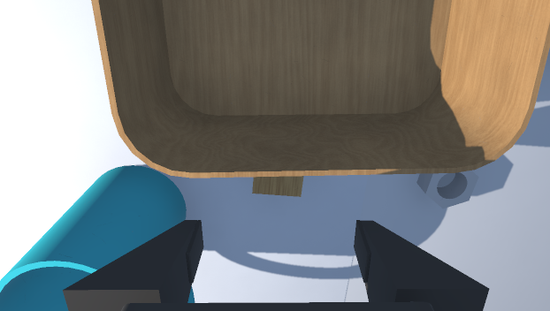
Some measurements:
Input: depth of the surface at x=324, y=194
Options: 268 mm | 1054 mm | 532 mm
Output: 268 mm
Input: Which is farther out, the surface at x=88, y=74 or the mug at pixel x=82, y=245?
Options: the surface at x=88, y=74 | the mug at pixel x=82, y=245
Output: the surface at x=88, y=74
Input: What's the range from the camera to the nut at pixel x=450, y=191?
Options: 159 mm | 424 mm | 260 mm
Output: 260 mm
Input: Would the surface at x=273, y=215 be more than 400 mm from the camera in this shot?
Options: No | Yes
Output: No
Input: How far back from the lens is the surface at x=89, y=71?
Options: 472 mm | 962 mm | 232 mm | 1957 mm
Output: 232 mm
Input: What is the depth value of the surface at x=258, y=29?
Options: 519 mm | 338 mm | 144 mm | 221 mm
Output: 221 mm
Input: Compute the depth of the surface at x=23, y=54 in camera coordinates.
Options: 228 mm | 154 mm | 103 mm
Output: 228 mm
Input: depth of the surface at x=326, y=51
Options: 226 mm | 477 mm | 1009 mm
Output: 226 mm
